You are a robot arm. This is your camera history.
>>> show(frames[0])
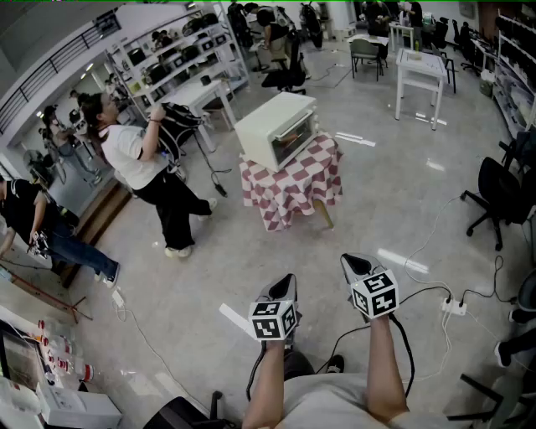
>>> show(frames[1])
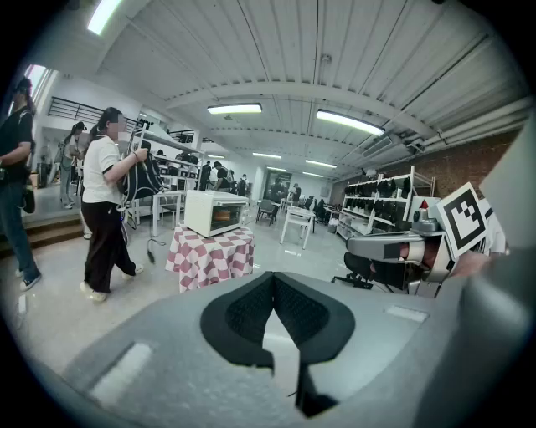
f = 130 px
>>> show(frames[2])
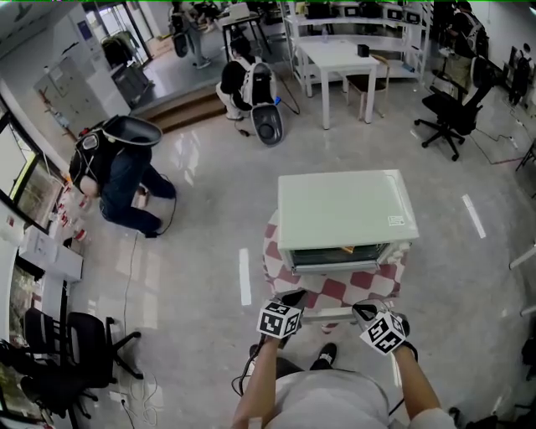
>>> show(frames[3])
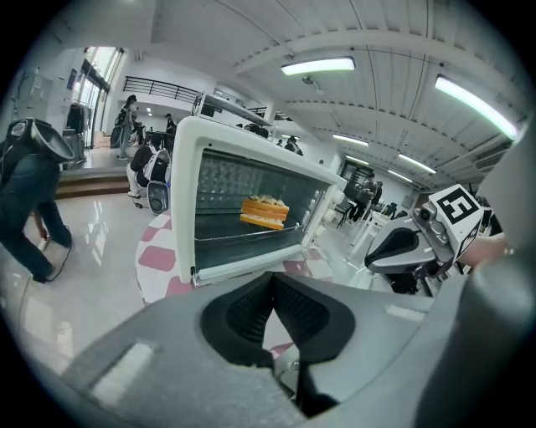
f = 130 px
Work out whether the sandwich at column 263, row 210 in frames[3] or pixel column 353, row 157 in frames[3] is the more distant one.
pixel column 353, row 157 in frames[3]
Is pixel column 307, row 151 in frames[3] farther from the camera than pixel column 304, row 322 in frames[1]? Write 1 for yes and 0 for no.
1
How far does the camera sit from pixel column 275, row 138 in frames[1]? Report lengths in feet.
about 12.1 ft
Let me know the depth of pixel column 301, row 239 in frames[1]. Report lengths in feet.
about 10.2 ft
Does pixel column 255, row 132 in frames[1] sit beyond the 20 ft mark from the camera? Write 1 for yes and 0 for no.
0
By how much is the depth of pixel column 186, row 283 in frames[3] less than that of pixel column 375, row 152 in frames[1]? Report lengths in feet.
7.4 ft
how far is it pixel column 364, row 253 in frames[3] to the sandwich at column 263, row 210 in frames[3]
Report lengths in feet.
about 8.3 ft
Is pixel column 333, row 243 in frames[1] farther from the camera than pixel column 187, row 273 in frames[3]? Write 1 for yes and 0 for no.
1
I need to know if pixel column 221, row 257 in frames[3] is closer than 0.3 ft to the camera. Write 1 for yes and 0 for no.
0
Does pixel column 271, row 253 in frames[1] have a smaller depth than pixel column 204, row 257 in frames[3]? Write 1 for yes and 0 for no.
0
